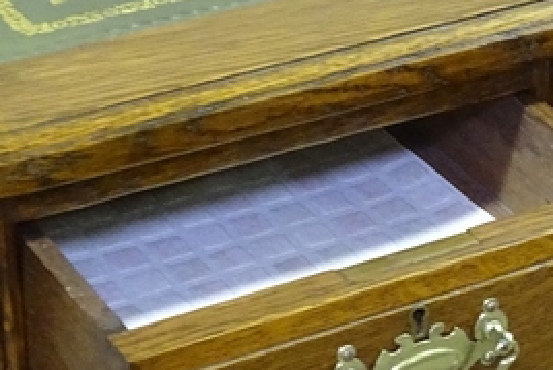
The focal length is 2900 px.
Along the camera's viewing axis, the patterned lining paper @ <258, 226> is 1.7 m out.
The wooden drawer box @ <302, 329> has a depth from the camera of 1.5 m.
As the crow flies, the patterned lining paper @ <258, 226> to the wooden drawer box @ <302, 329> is 0.2 m.
